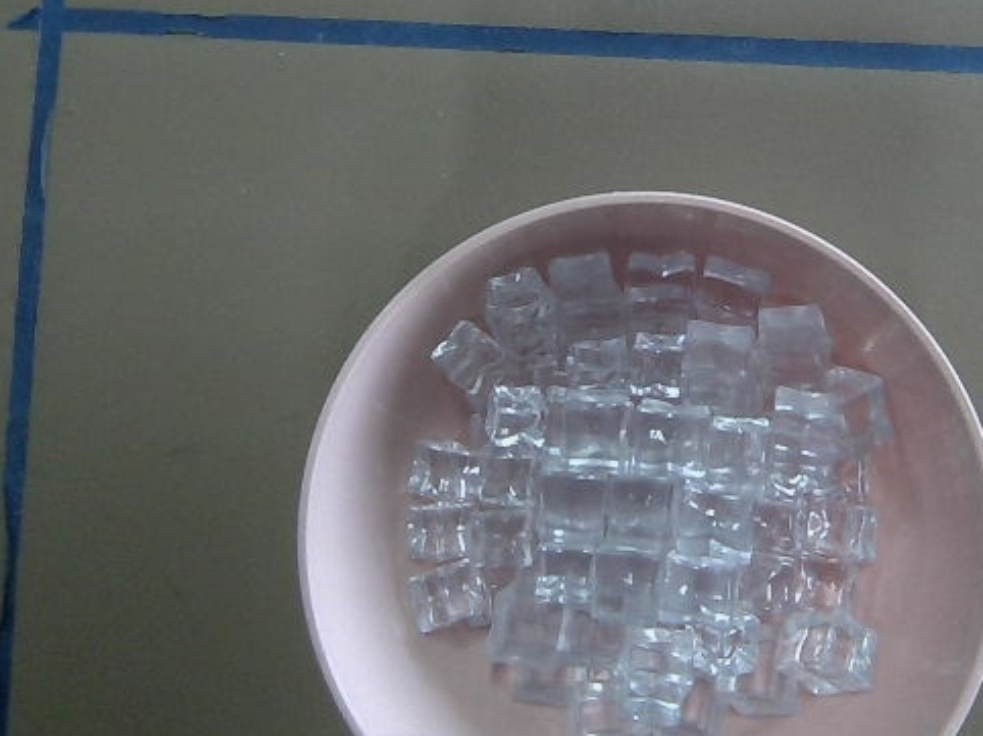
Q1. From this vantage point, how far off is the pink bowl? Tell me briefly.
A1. About 297mm from the camera.

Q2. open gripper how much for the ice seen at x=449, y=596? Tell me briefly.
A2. I'd say 25mm.

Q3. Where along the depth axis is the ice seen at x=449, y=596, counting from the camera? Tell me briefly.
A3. I'd say 323mm.

